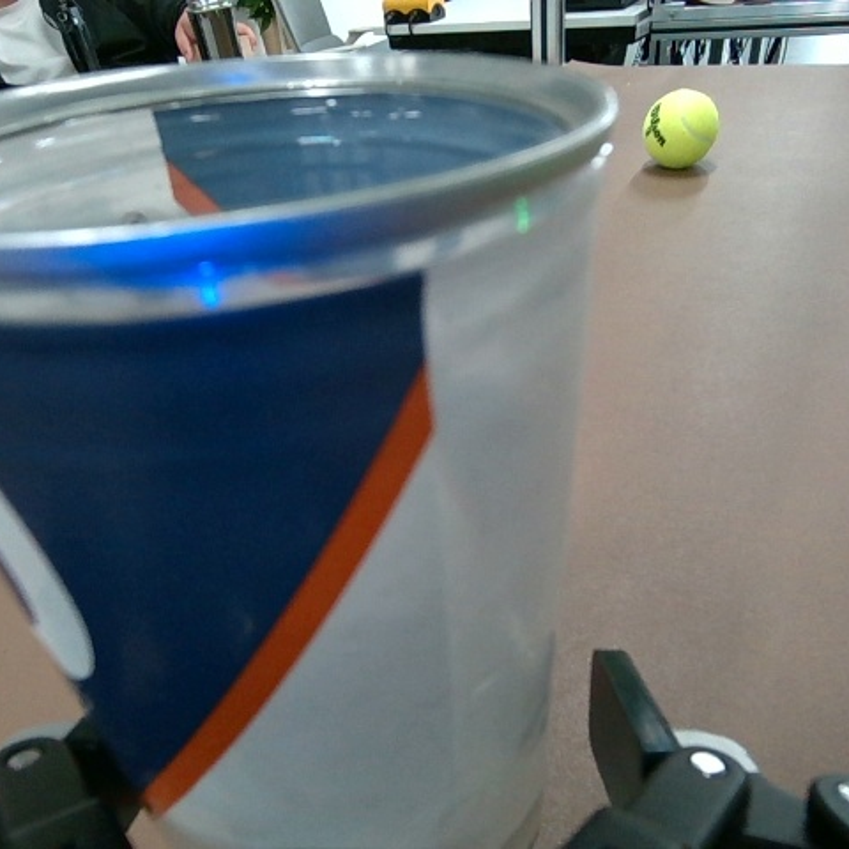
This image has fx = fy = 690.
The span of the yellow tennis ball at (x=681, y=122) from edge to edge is 7 centimetres.
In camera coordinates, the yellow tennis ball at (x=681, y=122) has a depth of 63 centimetres.
